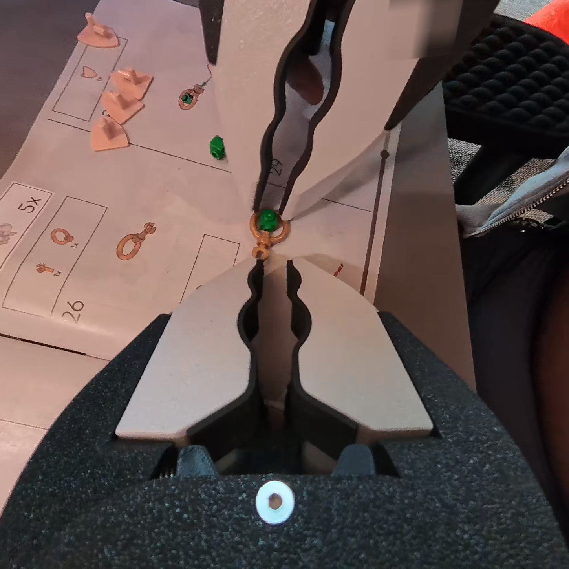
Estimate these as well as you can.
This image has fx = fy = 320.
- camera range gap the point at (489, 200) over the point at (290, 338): 33 inches
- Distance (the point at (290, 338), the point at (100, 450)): 4 inches
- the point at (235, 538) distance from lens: 2 inches
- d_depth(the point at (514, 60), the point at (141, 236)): 5 inches
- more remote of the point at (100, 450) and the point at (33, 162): The point at (33, 162)
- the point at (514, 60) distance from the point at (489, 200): 32 inches
